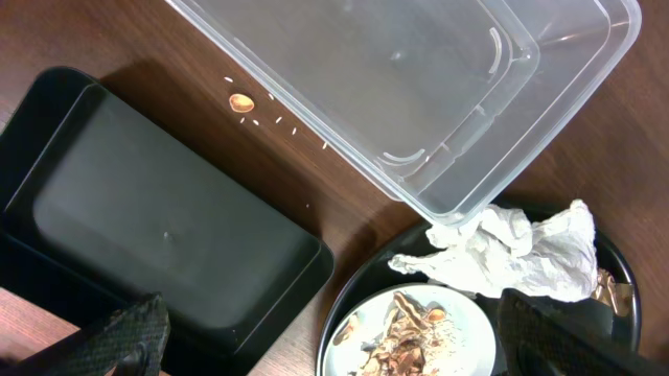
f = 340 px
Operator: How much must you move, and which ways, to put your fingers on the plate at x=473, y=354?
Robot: To get to the plate at x=473, y=354: 153 mm to the right, 258 mm down and 185 mm forward.
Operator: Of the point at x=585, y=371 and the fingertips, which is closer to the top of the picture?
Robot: The fingertips are closer to the top edge than the point at x=585, y=371.
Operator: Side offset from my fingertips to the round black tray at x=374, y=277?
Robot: Roughly 40 mm to the right for the round black tray.
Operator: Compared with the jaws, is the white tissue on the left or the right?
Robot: right
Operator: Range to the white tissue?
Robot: The white tissue sits about 317 mm away.
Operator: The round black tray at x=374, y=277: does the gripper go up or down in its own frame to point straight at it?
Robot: In gripper coordinates, the vertical direction toward the round black tray at x=374, y=277 is down.
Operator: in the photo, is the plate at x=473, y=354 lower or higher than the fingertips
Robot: The plate at x=473, y=354 is lower in the photo.
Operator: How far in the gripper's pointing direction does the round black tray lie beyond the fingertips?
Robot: Something like 201 mm.
